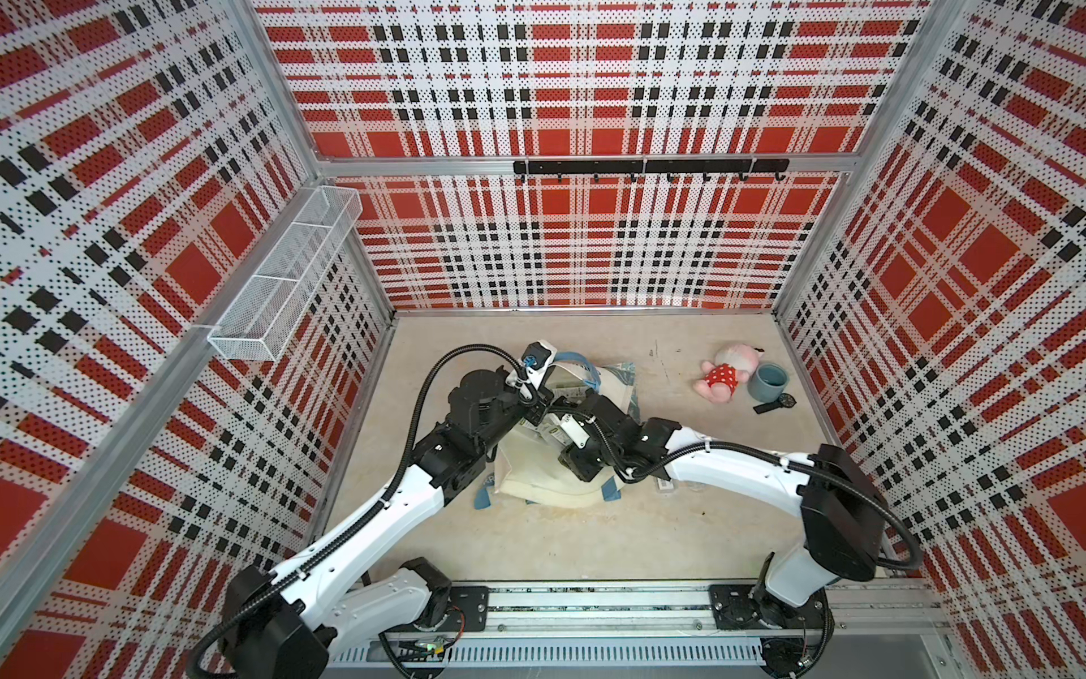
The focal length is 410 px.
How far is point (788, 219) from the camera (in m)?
1.049
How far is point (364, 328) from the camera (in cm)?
116.1
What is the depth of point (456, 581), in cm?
78.3
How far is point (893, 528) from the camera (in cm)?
40.6
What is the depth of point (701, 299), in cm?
126.2
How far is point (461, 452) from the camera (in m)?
0.556
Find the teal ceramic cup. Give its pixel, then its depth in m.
(771, 379), 1.033 m
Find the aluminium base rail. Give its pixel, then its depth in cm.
(525, 630), 73.7 cm
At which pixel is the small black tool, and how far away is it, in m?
(785, 399), 1.032 m
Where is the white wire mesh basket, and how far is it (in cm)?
(323, 227), 79.2 cm
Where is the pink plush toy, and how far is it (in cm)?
(730, 368), 101.8 cm
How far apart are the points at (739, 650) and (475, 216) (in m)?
1.054
